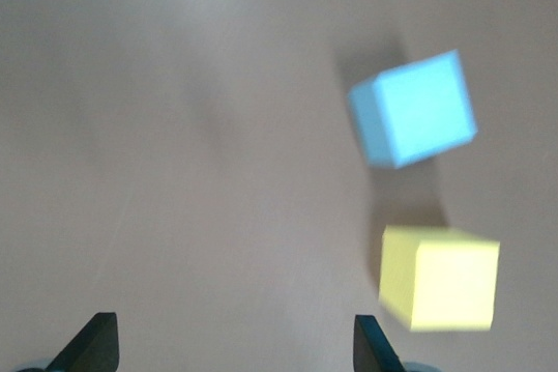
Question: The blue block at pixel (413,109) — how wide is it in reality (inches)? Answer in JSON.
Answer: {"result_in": 3.3}

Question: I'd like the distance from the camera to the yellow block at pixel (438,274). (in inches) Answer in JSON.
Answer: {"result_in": 11.2}

